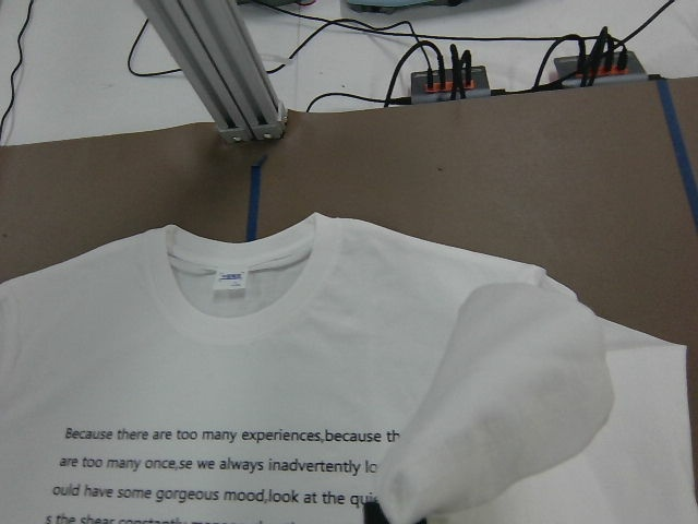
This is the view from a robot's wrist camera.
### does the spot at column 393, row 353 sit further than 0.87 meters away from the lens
no

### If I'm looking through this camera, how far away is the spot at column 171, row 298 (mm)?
The depth is 476 millimeters.

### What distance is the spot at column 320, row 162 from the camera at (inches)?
20.0 inches from the camera.

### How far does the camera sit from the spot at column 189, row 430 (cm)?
The depth is 42.6 centimeters.

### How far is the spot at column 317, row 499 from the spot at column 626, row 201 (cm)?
About 36.2 centimeters.

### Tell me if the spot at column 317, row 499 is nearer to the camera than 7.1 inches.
no

